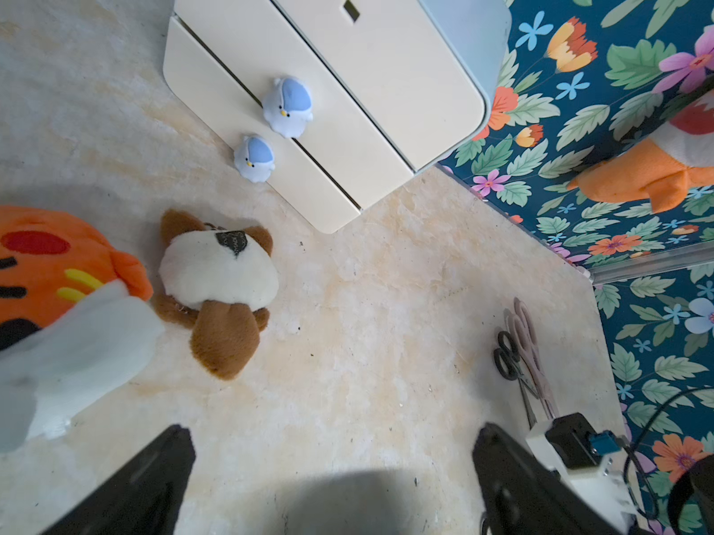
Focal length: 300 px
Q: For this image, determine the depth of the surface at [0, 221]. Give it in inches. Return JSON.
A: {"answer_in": 4.5}
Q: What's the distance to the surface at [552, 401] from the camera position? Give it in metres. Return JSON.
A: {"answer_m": 0.464}
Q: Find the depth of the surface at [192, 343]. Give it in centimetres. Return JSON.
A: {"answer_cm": 16.1}
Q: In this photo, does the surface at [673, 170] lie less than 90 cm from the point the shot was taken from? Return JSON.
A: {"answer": true}
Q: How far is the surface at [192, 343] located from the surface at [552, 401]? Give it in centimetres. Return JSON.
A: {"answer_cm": 51.0}
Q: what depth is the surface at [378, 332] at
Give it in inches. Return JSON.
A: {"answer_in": 11.6}
